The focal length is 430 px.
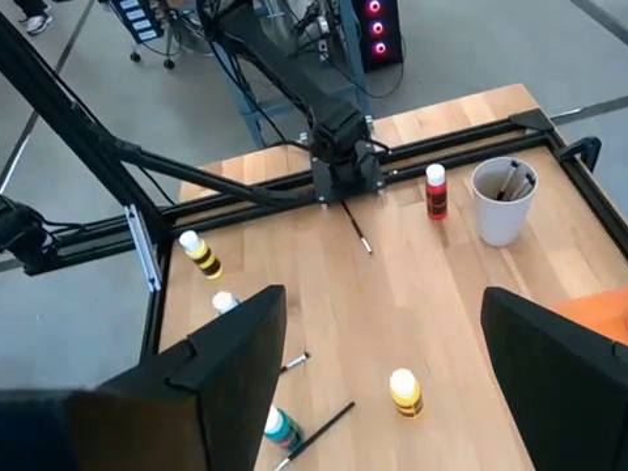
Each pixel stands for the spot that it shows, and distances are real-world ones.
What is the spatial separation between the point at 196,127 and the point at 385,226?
2.104m

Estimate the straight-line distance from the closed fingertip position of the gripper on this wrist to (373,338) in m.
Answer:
0.514

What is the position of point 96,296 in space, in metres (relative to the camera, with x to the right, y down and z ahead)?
(-0.945, 0.265, 1.933)

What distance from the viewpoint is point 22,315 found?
1973 millimetres

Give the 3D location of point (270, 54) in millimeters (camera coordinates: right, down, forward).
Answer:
(-69, -290, 684)

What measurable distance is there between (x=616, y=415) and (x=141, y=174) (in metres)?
0.990

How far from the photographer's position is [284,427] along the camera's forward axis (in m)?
0.489

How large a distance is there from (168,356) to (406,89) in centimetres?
243.8

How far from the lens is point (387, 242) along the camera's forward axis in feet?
2.282

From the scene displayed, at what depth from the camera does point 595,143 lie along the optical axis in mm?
672

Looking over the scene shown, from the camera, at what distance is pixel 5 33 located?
1.757ft

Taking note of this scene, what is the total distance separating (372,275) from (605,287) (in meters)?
0.329

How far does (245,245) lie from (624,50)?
7.780 ft

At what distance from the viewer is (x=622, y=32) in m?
2.147

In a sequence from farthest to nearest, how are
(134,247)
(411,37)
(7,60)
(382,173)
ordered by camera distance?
(411,37) > (134,247) > (382,173) > (7,60)

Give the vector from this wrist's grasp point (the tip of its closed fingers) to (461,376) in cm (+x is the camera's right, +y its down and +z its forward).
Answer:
(17.2, 16.5, 43.0)

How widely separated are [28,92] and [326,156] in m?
0.420

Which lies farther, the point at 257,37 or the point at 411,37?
the point at 411,37

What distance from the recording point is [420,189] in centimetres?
74.6

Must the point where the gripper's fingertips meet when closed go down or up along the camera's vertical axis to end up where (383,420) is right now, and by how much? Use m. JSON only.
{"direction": "down", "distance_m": 0.216}

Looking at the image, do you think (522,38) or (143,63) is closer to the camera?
(522,38)

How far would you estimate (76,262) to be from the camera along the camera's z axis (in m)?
0.858

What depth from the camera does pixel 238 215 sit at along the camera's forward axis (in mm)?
802

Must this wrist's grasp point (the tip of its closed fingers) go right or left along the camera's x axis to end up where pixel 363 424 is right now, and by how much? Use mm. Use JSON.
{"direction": "right", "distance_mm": 44}

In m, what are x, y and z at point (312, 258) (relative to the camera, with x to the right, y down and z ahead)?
(-0.002, 0.038, 0.715)

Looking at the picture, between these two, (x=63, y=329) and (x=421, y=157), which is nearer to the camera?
(x=421, y=157)

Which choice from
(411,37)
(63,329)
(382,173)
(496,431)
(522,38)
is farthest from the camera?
(411,37)
